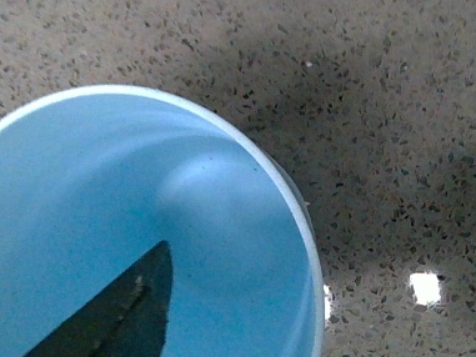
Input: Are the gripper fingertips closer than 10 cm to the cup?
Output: Yes
